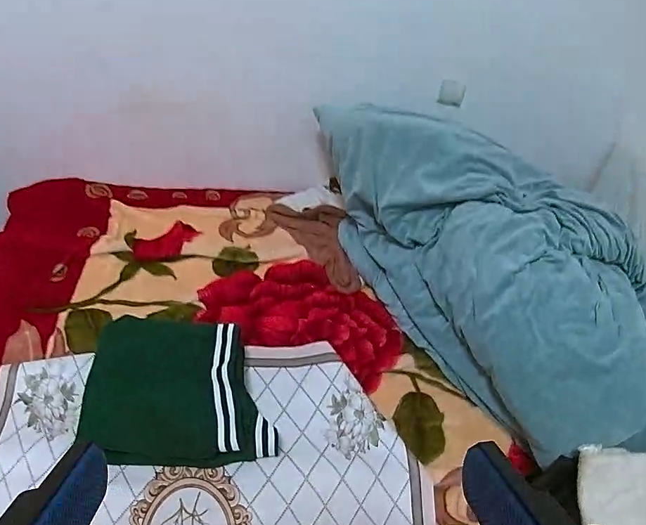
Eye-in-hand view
Along the camera's viewing axis, the spot at <488, 434> is 30 in out.
The extra depth of the spot at <255, 135> over the plain pale wall at <217, 20> is 9 in.
Seen from the camera, of the rumpled light blue duvet at <498, 294> and the red rose blanket at <287, 301> the further one is the red rose blanket.
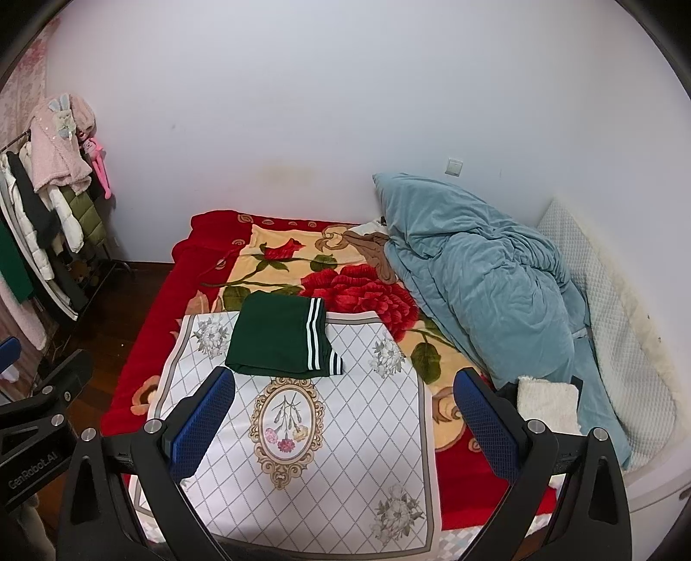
Along the camera's viewing axis, the teal quilt at <484, 276> is 30 in out.
The extra depth of the spot at <386, 242> over the spot at <390, 369> is 12 in.
Seen from the camera, of the spot at <214, 312> and the spot at <499, 168> the further one is the spot at <499, 168>.
